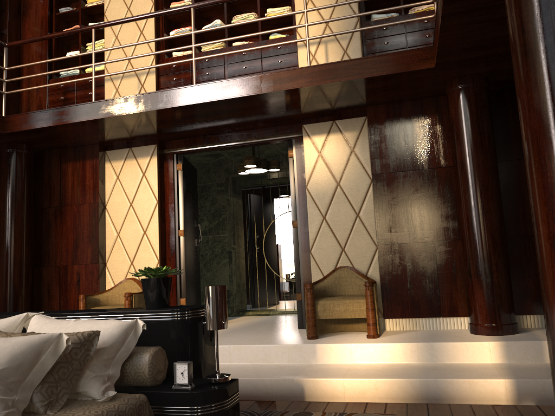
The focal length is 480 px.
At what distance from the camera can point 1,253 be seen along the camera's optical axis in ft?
15.1

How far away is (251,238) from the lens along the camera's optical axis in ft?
21.2

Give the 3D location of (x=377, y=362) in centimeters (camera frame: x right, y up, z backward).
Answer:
(69, -107, -333)

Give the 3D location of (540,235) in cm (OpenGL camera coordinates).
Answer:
(83, -9, -151)

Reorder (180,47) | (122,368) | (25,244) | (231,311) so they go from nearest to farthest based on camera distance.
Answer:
(122,368), (180,47), (25,244), (231,311)

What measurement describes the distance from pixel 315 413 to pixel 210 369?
79 cm

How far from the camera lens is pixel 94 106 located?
13.7ft

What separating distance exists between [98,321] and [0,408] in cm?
56

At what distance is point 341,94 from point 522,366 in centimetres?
234

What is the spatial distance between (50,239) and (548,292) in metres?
4.67

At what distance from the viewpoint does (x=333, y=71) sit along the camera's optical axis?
3.65 m

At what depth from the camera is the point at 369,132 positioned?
13.7 feet

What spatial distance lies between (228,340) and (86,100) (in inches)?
121

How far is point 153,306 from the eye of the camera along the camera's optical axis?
7.47ft

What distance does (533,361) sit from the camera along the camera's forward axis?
3078mm

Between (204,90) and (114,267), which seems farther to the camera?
(114,267)

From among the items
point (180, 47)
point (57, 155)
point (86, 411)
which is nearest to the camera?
point (86, 411)

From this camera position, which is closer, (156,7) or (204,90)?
(204,90)

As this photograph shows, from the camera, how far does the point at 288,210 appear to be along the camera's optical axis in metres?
6.39

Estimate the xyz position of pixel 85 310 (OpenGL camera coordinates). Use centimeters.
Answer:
(-97, -52, -244)

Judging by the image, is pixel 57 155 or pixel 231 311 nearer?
pixel 57 155

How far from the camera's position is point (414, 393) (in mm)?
2815

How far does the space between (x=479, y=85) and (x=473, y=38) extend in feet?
2.19
